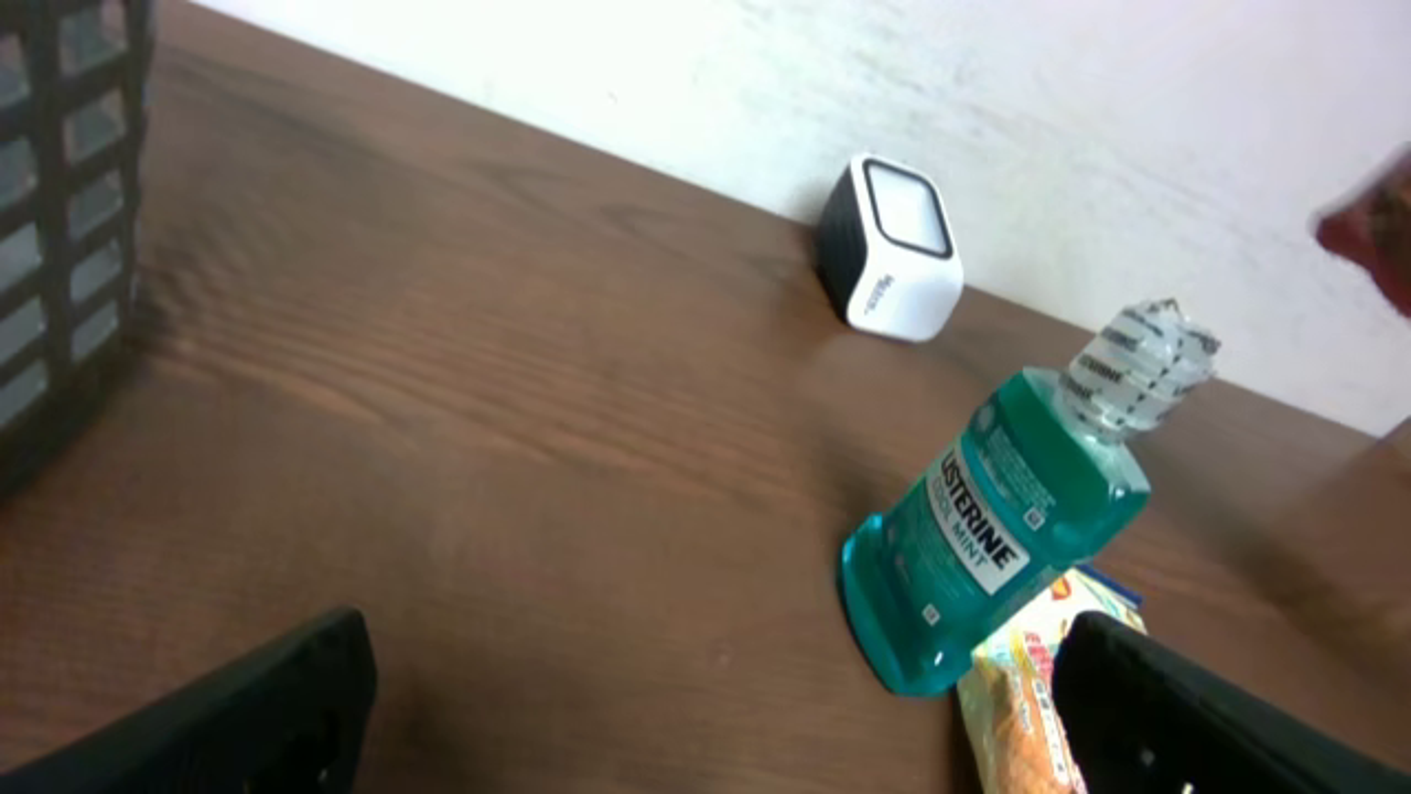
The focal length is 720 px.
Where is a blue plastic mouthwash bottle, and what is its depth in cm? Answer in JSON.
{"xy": [1030, 488], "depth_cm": 24.2}
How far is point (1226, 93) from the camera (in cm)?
58.7
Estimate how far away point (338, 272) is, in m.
0.353
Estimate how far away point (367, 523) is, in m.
0.261
